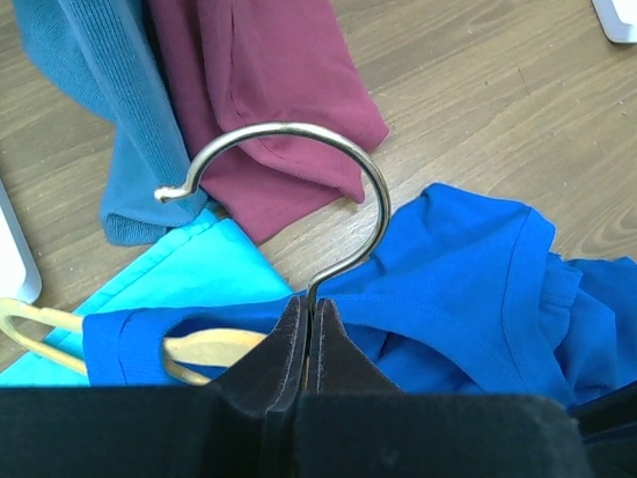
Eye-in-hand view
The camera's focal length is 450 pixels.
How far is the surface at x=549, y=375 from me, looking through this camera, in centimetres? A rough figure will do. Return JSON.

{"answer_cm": 26}

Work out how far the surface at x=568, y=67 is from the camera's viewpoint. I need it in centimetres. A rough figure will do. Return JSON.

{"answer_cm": 39}

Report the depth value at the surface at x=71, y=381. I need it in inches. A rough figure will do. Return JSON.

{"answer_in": 11}

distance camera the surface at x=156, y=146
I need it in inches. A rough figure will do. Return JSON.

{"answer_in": 9}

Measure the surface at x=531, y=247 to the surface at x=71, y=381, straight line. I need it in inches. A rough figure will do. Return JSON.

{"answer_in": 12}

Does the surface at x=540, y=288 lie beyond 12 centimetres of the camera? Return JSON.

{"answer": true}

